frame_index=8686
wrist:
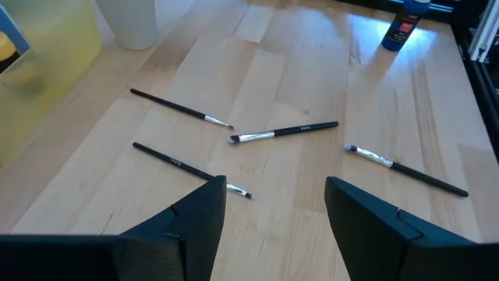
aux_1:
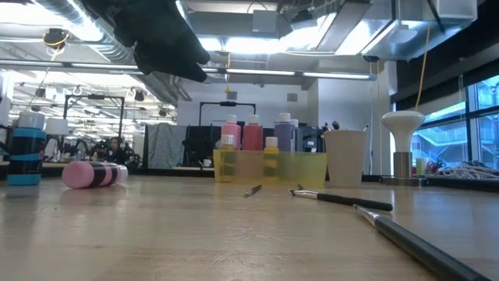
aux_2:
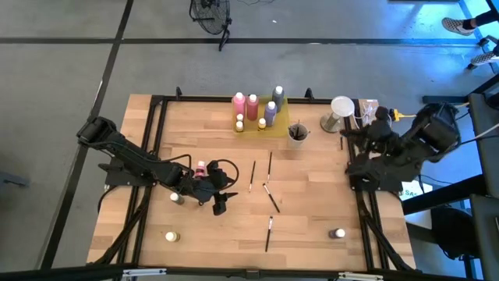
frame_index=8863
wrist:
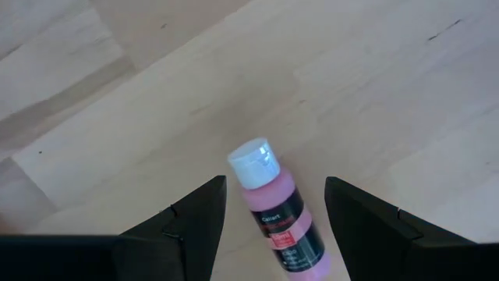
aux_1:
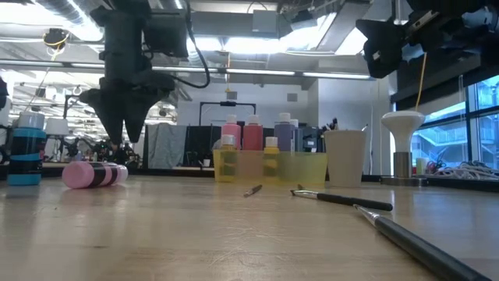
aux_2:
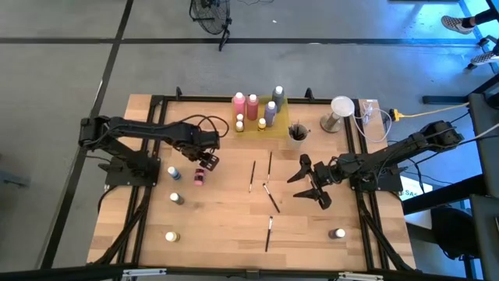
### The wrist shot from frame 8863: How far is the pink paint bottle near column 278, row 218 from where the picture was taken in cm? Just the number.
15.1

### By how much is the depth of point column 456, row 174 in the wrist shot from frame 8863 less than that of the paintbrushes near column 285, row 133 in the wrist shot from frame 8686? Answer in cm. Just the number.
11.2

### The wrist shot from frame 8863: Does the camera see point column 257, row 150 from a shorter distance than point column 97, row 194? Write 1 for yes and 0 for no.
1

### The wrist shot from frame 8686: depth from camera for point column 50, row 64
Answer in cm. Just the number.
27.6

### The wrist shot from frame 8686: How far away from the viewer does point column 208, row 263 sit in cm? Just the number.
8.1

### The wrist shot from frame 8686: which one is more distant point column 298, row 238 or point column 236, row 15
point column 236, row 15

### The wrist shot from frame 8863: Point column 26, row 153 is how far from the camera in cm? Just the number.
16.6

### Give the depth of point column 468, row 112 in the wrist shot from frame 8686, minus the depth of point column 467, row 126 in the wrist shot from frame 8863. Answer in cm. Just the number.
17.1

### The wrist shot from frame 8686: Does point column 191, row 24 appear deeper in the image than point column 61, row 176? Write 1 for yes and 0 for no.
1

